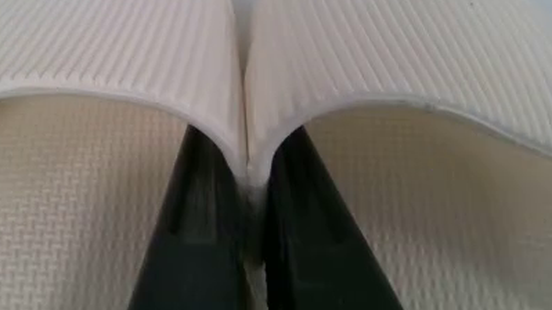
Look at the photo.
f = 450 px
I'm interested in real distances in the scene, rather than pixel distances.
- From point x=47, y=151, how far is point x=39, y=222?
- 2.5 cm
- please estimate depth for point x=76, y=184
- 14.4 cm
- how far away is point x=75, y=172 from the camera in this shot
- 14.6 cm
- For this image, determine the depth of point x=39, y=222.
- 13.6 cm
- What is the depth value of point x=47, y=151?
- 14.5 cm
